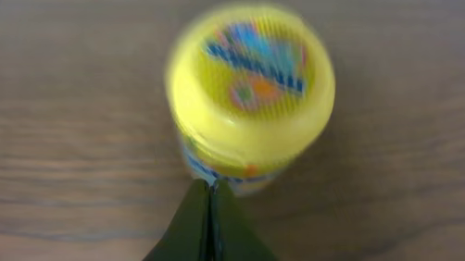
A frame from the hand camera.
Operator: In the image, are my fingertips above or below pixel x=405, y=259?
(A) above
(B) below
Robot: (A) above
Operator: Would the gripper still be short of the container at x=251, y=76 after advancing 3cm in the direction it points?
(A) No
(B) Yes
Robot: (A) No
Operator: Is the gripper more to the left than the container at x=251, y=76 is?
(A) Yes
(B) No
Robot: (A) Yes
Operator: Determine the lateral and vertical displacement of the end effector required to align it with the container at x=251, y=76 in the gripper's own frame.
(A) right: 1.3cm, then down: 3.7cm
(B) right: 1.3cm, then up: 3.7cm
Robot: (B) right: 1.3cm, then up: 3.7cm
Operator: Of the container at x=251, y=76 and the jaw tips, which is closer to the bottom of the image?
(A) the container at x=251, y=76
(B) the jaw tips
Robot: (B) the jaw tips
